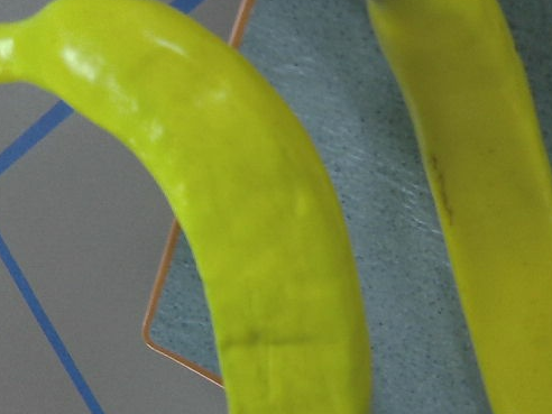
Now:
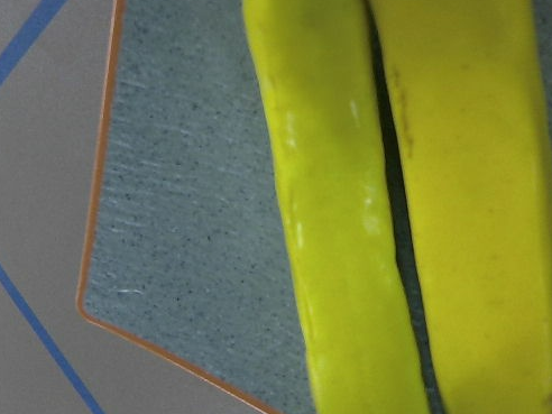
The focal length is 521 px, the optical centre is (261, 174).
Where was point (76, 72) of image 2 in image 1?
hidden
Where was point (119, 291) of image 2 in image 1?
[184, 321]
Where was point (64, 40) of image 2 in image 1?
hidden
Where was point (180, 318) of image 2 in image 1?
hidden
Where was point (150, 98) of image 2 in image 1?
hidden
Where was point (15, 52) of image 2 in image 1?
hidden
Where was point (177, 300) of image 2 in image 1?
hidden
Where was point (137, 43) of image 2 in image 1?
hidden
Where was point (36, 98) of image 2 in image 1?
[95, 136]
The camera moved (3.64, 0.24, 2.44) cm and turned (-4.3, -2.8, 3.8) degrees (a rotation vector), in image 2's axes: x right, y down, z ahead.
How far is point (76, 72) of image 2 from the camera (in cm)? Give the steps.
Same point in image 1: hidden, so can't triangulate
Depth ≈ 25.5 cm
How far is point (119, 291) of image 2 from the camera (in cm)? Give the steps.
Same point in image 1: (184, 321)
Lens distortion: small
Without the rotation = (184, 321) rotated by (4.3, 2.8, -3.8) degrees = (219, 283)
Disparity in x = 219 − 119 = 100 px
Pixels from centre = 219 − 261 = -42 px
Depth = (focal length × move right − pixels from centre × move ahead) ÷ disparity = (521 × 3.64 − (-42) × 2.44) ÷ 100 = (1896.44 − (-102.48)) ÷ 100 = 1998.92 ÷ 100 = 20.0 cm
